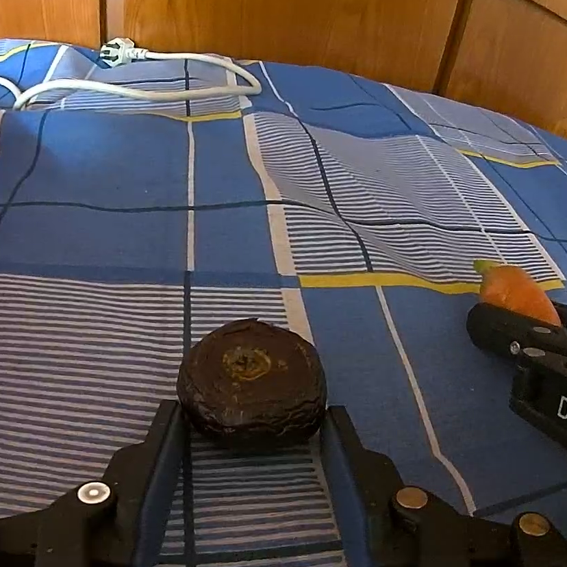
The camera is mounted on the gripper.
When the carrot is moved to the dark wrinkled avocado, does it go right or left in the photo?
Left
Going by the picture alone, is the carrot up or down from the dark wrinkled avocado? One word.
Up
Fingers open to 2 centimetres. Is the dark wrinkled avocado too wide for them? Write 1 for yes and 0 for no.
1
